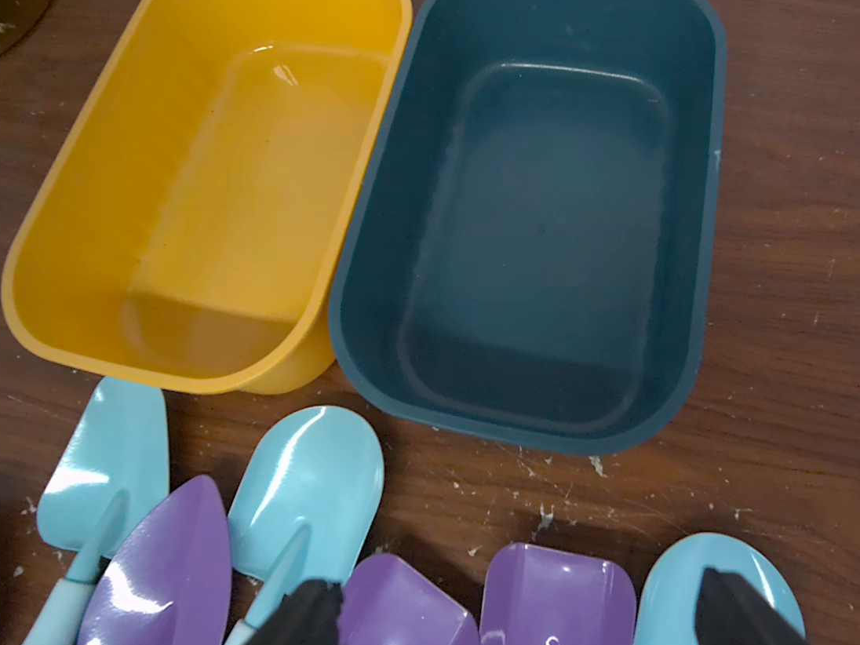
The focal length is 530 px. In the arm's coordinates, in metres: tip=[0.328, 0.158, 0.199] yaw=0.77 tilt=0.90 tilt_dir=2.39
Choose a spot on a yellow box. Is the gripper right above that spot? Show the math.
Yellow box: at (172, 257)
Going straight down, the gripper lands at: (532, 590)
Offset right in the picture: about -0.224 m
Offset up in the picture: about 0.174 m
Picture right, in the arm's axes = (cos(yaw), sin(yaw)) = (cos(0.77), sin(0.77)) = (0.718, 0.696)
Picture up, in the arm's axes = (-sin(yaw), cos(yaw)) = (-0.696, 0.718)
Move = offset right * picture right + offset up * picture up = -0.224 * (0.718, 0.696) + 0.174 * (-0.696, 0.718) = (-0.282, -0.031) m
Target = tip + move = (0.328, 0.158) + (-0.282, -0.031) = (0.046, 0.127) m
Length of the move = sqrt((-0.282)^2 + (-0.031)^2) = 0.284 m
Lined up (within 0.02 m)? 0.284 >= 0.02, so no
